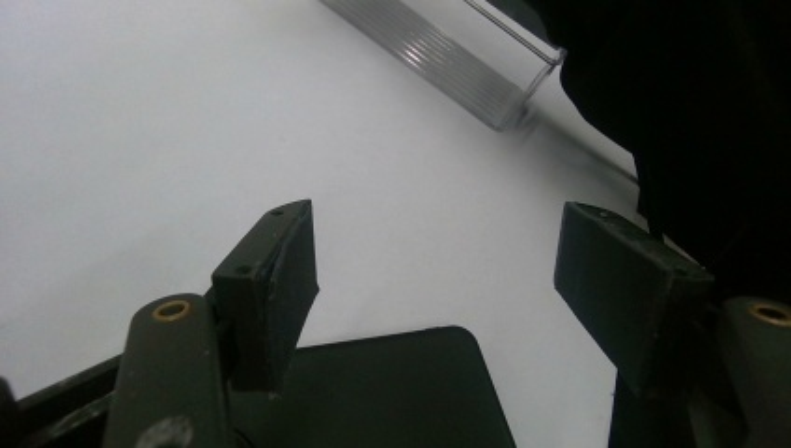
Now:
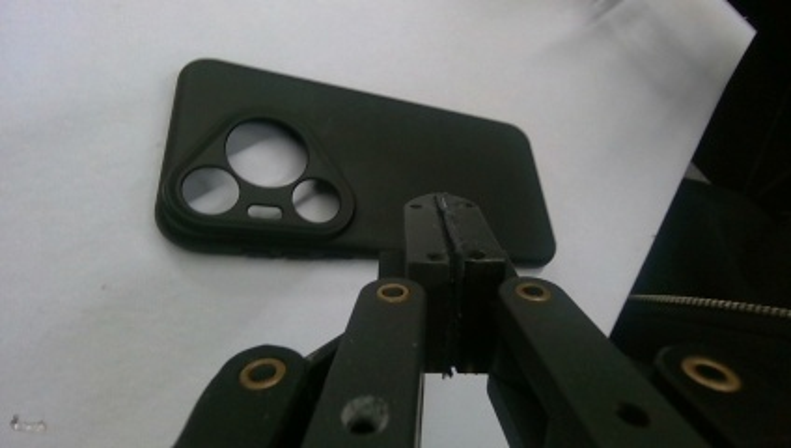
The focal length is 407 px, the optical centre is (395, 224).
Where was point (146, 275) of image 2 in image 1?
out of view
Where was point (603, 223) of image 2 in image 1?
[563, 398]
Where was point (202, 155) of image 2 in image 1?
out of view
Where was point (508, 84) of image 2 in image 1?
[445, 264]
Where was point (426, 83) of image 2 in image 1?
[362, 295]
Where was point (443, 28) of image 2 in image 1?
[371, 220]
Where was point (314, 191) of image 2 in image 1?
out of view
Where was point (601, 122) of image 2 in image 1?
[540, 273]
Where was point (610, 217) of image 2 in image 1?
[569, 388]
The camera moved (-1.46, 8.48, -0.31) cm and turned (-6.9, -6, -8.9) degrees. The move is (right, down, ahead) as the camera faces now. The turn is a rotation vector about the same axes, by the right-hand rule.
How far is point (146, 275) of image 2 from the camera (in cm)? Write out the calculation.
In image 1: out of view, so can't triangulate
Depth ≈ 12.8 cm
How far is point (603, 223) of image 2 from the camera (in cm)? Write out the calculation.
In image 1: (563, 398)
Lens distortion: small
Corrected for the turn = (563, 398) rotated by (6.9, 6, 8.9) degrees = (580, 376)
Disparity in y = 376 − 223 = 153 px
Pixels from centre = 376 − 224 = 152 px
Depth = (focal length × move down − pixels from centre × move ahead) ÷ disparity = (407 × 8.48 − 152 × (-0.31)) ÷ 153 = (3451.36 − (-47.12)) ÷ 153 = 3498.48 ÷ 153 = 22.9 cm
